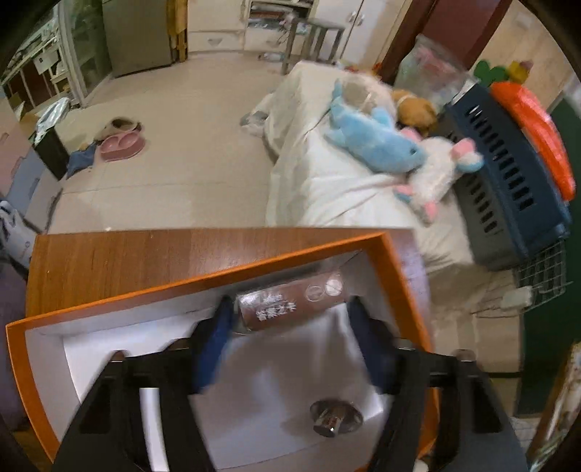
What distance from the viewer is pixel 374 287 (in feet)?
0.381

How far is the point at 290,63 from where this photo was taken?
1172mm

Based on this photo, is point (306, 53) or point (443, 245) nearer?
point (443, 245)

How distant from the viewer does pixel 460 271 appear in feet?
1.416

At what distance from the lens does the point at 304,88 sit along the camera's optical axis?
0.528 m

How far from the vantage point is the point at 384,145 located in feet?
1.233

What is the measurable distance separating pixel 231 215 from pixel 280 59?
4.470 feet

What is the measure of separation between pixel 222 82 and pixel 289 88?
752 millimetres

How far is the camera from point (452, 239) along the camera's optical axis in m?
0.412

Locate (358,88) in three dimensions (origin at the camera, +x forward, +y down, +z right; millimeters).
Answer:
(382, -337, 150)

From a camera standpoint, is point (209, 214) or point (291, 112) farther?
point (209, 214)

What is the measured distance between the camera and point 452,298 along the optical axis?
61.2cm

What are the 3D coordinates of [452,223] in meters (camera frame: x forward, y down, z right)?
(0.428, -0.049, 0.391)

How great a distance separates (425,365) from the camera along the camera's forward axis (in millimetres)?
57

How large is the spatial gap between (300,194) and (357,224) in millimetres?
136

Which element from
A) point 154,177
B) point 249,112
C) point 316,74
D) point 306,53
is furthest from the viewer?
point 306,53

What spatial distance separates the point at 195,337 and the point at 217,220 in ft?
2.267
